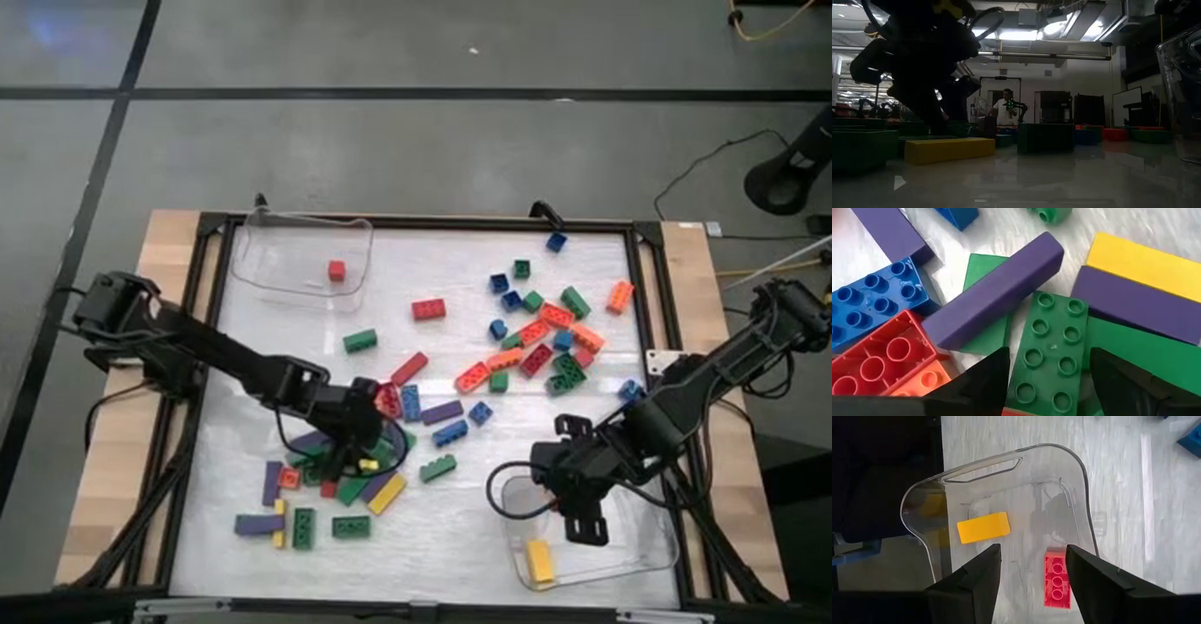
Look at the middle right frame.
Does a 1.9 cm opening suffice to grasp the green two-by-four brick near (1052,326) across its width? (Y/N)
N.
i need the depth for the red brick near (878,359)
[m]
The camera is 0.110 m from the red brick near (878,359).
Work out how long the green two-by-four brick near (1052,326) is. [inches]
That's around 2.4 in.
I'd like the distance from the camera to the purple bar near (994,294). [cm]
Close to 9.9 cm.
